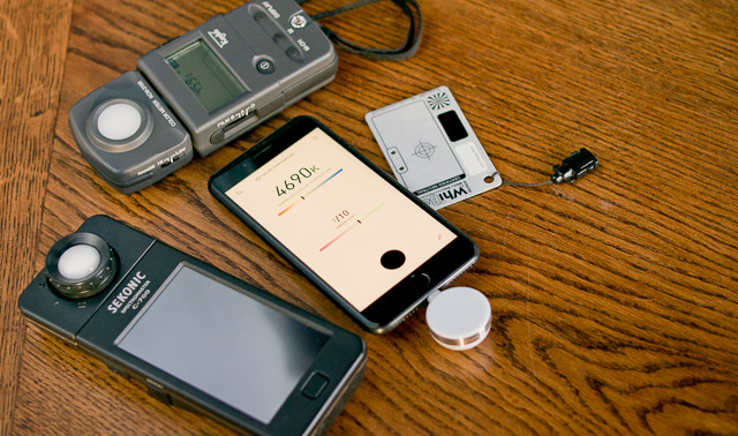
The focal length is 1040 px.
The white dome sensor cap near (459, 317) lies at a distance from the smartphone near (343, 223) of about 3 inches.
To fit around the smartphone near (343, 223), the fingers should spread 3 inches.
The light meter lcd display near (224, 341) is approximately 2 inches in width.
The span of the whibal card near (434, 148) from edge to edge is 2 inches.
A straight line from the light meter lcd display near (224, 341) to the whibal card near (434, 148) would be 7 inches long.
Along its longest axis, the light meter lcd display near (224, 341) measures 3 inches.
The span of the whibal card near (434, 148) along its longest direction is 3 inches.
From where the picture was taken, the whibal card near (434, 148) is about 23 inches away.
